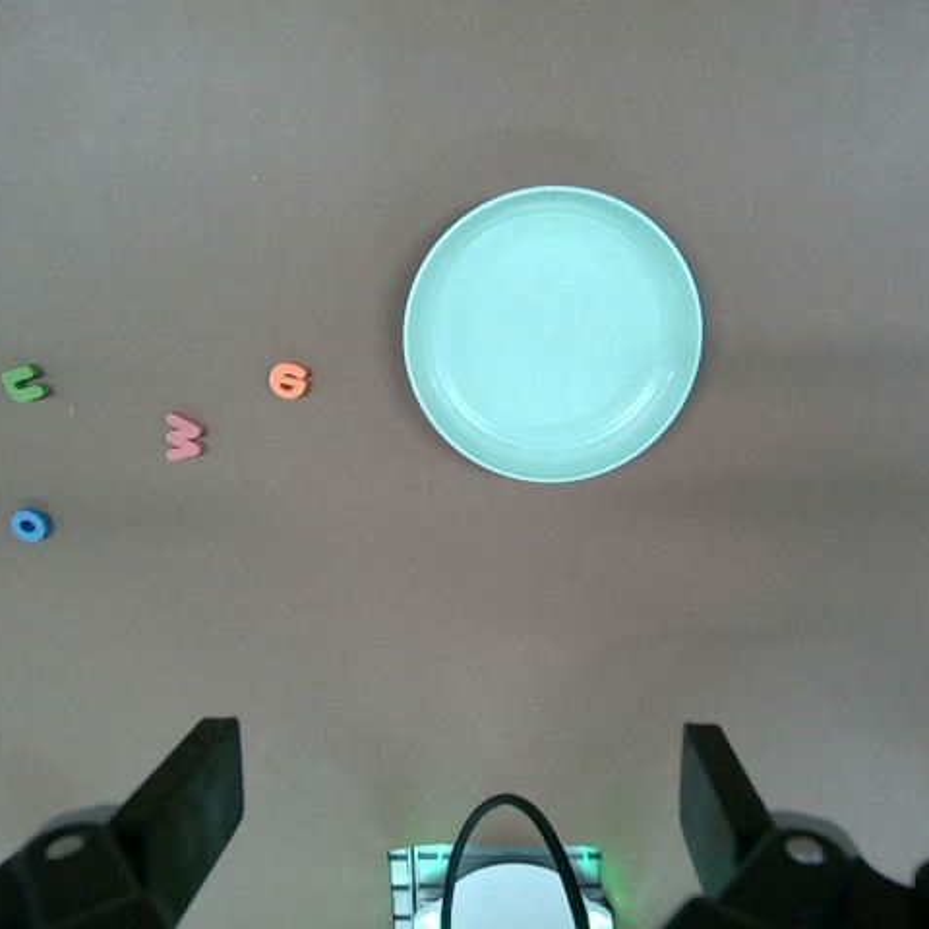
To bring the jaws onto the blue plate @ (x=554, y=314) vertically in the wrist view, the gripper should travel 123 mm up.
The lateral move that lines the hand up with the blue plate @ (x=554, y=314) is 39 mm to the right.
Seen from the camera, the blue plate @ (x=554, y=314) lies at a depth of 514 mm.
